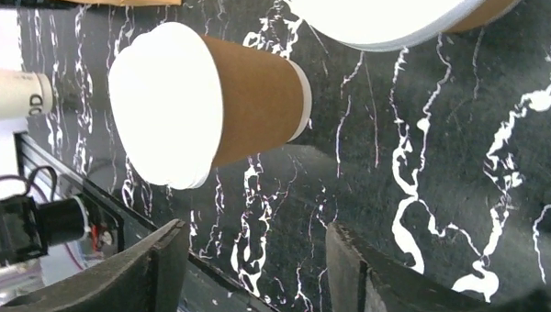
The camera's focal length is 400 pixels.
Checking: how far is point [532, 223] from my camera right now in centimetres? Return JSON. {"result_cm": 19}
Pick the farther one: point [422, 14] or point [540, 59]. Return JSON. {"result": "point [540, 59]"}
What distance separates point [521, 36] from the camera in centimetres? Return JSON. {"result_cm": 19}
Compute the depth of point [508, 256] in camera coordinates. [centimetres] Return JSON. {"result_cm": 20}
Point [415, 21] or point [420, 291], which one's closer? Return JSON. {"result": "point [420, 291]"}
